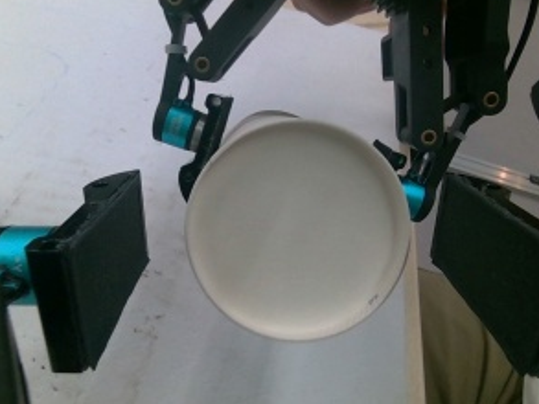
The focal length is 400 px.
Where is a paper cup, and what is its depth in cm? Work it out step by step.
Position in the image: (298, 223)
Endpoints: (198, 180), (397, 279)
Apparent span = √((397 - 198)² + (279 - 180)²) = 222 px
Real span ≈ 5.5 cm
Distance = focal length · real span / apparent span = 400 · 5.5 / 222 = 9.9 cm
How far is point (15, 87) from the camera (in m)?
0.332
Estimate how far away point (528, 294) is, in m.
0.073
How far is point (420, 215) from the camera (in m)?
0.146
